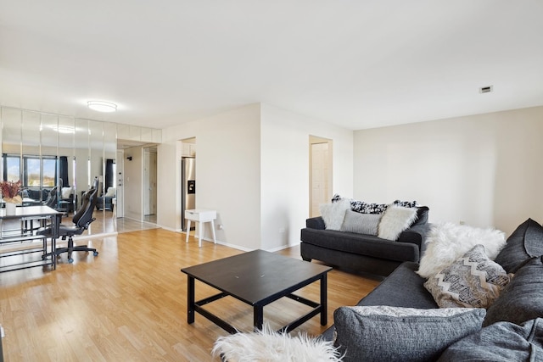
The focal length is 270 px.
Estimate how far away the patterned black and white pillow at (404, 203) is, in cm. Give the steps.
Opposite edges: (392, 203), (416, 204)
Real size ≈ 32.5 cm
Size in pixels = √((416 - 392)² + (204 - 203)²) = 24 px
Depth = focal length · real size / size in pixels = 270 · 32.5 / 24 = 365.6 cm
